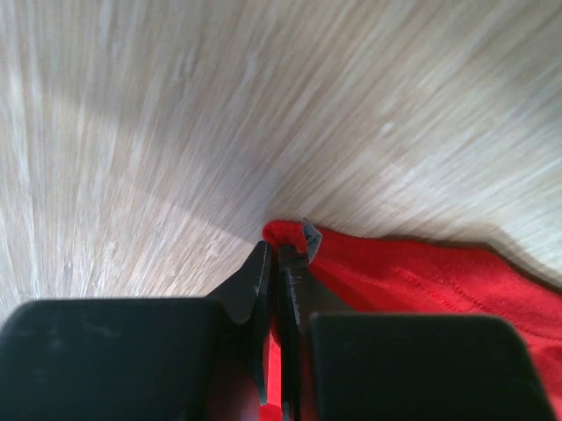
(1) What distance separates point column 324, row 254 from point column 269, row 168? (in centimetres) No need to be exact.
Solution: 4
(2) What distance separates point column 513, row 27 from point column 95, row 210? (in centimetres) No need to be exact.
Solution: 17
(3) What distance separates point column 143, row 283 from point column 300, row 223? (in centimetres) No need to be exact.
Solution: 12
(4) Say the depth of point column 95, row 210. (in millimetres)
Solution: 159
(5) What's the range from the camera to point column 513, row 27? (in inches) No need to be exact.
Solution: 3
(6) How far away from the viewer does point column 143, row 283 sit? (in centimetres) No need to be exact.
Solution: 21
